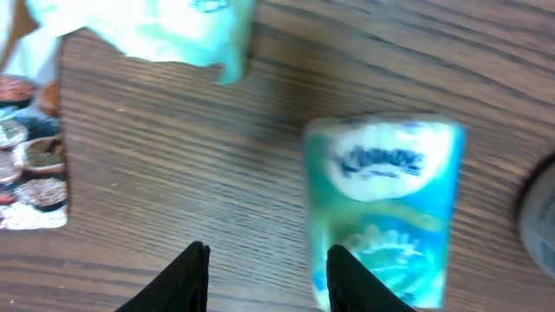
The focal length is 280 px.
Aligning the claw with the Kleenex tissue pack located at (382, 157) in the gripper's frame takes 4 cm to the right and 3 cm up.
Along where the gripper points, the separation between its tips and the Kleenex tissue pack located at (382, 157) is 1 cm.
